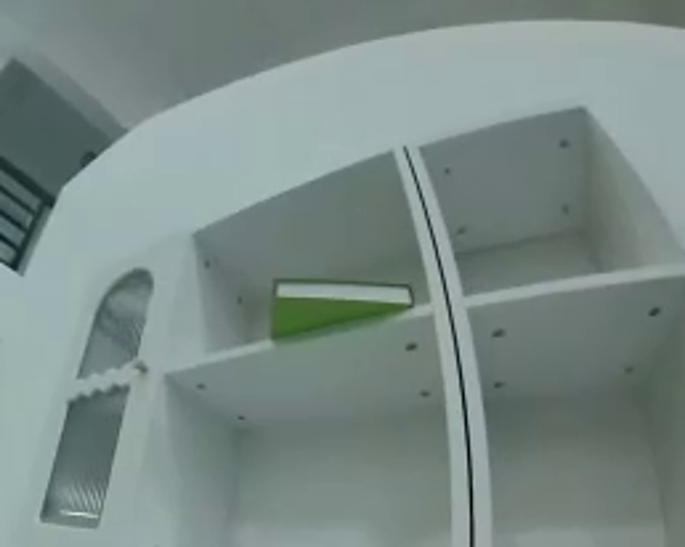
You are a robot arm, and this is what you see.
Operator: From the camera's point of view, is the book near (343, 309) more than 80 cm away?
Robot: no
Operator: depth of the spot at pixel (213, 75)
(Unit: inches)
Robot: about 147.8 in
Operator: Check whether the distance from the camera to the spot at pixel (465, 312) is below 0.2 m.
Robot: no
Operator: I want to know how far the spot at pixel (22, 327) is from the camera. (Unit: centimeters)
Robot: about 163.4 cm
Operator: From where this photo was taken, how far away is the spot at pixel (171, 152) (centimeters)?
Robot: about 190.8 cm
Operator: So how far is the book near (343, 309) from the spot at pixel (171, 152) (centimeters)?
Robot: about 173.7 cm
